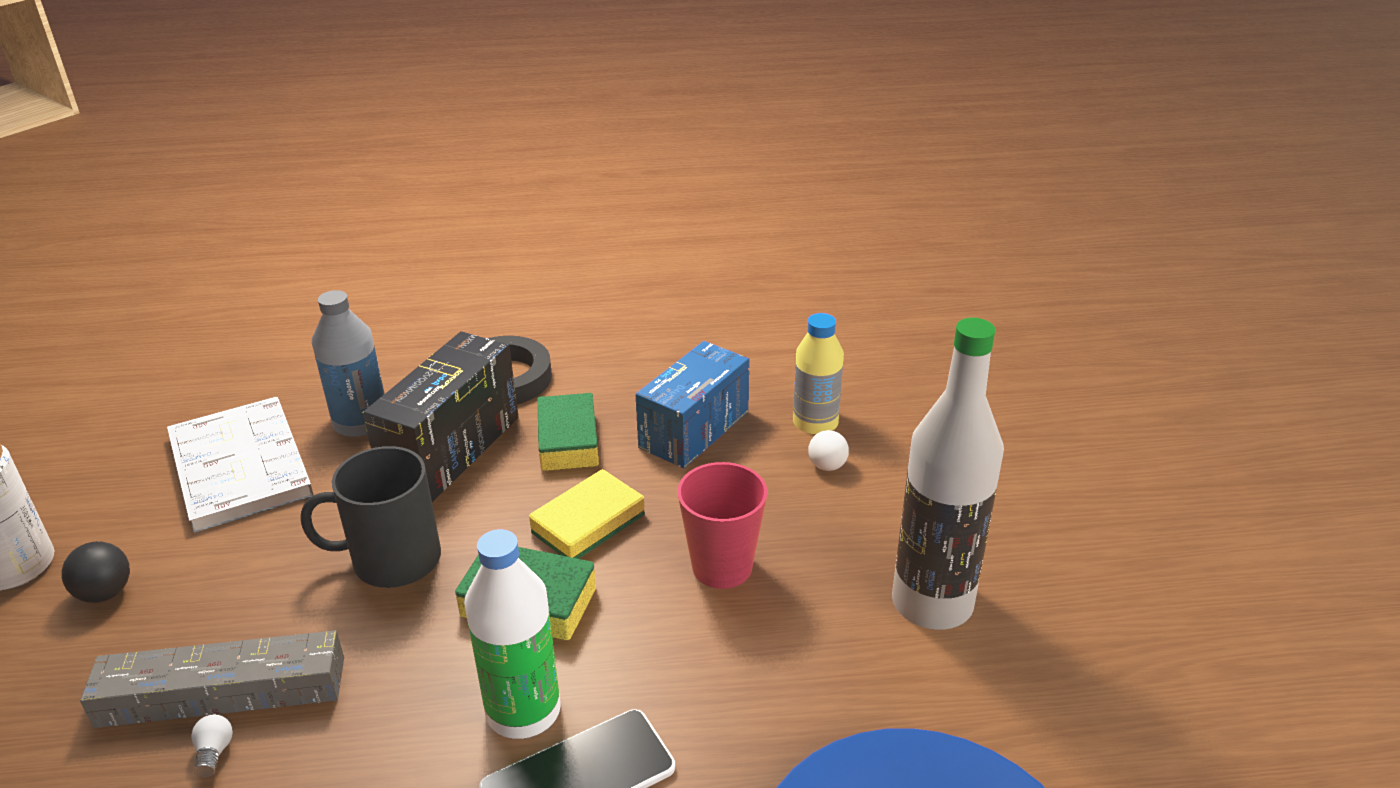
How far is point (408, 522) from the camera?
1045 millimetres

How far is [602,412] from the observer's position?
130.1 cm

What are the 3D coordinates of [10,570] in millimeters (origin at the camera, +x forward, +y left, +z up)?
(1066, 649, -166)

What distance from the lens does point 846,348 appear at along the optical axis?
55.25 inches

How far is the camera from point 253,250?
162.2 centimetres

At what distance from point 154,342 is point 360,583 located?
0.559 meters

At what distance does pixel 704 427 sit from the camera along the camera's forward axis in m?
1.223

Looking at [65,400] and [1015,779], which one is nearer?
[1015,779]

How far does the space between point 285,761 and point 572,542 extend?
31.5 centimetres

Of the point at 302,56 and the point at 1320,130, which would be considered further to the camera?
the point at 302,56

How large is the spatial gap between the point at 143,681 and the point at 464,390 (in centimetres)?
40.2

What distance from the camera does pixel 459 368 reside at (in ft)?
3.931

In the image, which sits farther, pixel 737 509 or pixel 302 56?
pixel 302 56

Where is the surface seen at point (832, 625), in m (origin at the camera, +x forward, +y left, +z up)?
(1.035, -0.121, -0.212)

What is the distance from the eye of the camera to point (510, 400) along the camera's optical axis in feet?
4.158

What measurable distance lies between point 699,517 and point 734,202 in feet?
2.710

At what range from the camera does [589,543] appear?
43.65 inches
